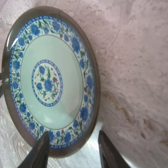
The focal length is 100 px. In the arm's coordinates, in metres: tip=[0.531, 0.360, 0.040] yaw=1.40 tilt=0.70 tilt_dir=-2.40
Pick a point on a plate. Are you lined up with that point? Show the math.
Plate: pixel (51, 84)
Spot straight below the gripper: (74, 134)
Offset right in the picture: about -0.037 m
Offset up in the picture: about 0.042 m
Picture right, in the arm's axes = (cos(yaw), sin(yaw)) = (cos(1.40), sin(1.40)) = (0.170, 0.985)
Picture up, in the arm's axes = (-sin(yaw), cos(yaw)) = (-0.985, 0.170)
Move = offset right * picture right + offset up * picture up = -0.037 * (0.170, 0.985) + 0.042 * (-0.985, 0.170) = (-0.048, -0.029) m
New position = tip + move = (0.531, 0.360) + (-0.048, -0.029) = (0.483, 0.331) m
Distance to move = sqrt((-0.048)^2 + (-0.029)^2) = 0.056 m
Lined up (within 0.02 m)? 0.056 >= 0.02, so no
